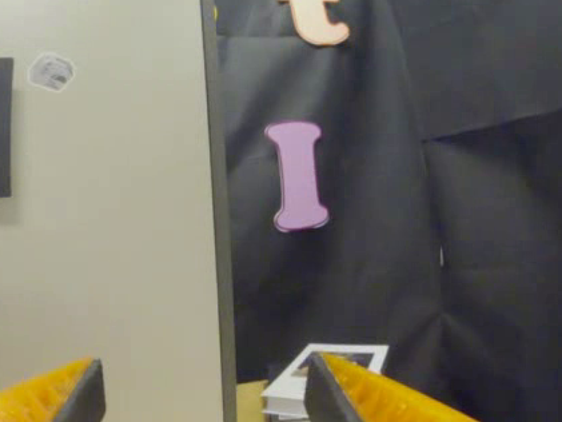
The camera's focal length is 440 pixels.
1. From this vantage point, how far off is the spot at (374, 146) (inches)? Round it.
45
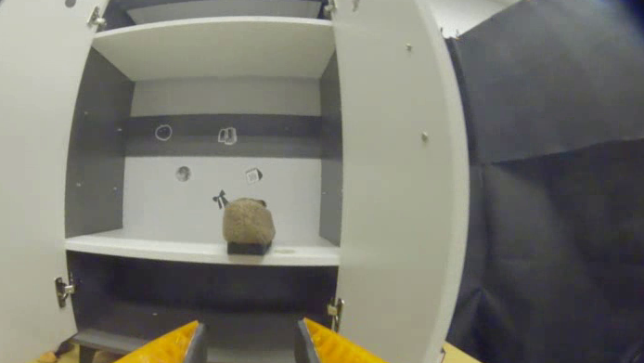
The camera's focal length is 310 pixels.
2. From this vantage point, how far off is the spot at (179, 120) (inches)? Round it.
26
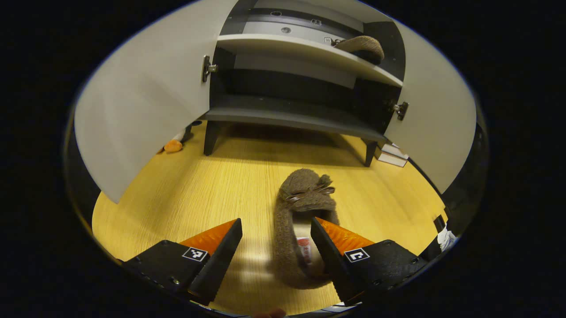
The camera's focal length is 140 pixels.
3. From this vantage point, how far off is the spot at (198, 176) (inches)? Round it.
10
